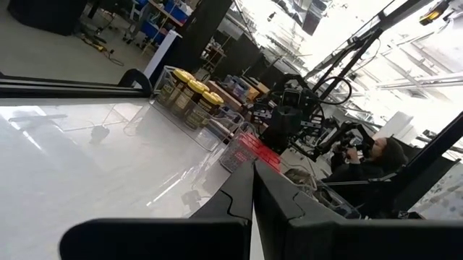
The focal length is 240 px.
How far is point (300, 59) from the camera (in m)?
4.154
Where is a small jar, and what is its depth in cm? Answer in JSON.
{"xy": [189, 97], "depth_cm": 64.0}
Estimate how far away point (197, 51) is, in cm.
323.7
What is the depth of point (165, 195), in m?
0.367
